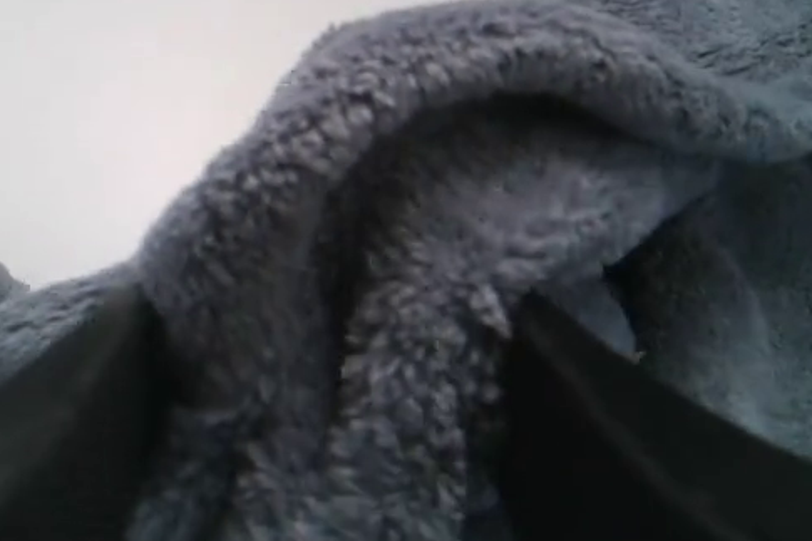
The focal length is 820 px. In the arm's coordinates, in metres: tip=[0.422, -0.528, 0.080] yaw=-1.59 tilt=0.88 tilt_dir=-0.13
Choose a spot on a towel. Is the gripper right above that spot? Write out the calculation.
Towel: at (452, 176)
Going straight down, the gripper lands at: (326, 373)
Offset right in the picture ≈ 0.013 m
Offset up in the picture ≈ 0.020 m
Picture right, in the arm's axes = (cos(yaw), sin(yaw)) = (cos(-1.59), sin(-1.59)) = (-0.019, -1.000)
Picture up, in the arm's axes = (-sin(yaw), cos(yaw)) = (1.000, -0.019)
Move = offset right × picture right + offset up × picture up = 0.013 × (-0.019, -1.000) + 0.020 × (1.000, -0.019) = (0.020, -0.013) m
Goal = tip + move = (0.422, -0.528) + (0.020, -0.013) = (0.442, -0.541) m
Distance to move = √(0.020² + (-0.013)²) = 0.024 m
Lined up (within 0.02 m)? 0.024 ≥ 0.02, so no
